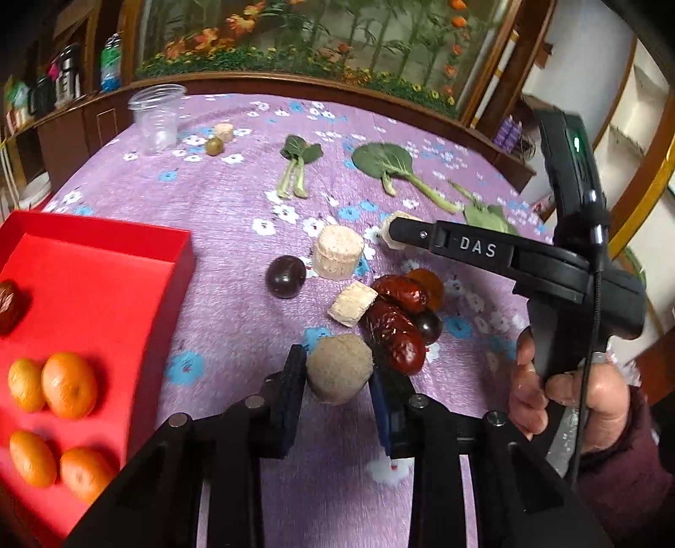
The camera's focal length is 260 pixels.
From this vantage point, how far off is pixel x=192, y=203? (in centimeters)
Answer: 20.4 centimetres
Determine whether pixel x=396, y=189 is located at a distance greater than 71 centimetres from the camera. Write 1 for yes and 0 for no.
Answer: 0
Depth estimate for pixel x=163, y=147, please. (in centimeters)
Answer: 25.3 centimetres
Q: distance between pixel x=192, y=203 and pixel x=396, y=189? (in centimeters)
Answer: 24.0 centimetres
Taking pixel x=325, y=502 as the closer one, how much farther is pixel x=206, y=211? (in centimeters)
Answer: 10.4 centimetres
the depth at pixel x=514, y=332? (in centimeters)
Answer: 21.1 centimetres
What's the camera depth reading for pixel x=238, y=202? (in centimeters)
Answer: 21.9 centimetres
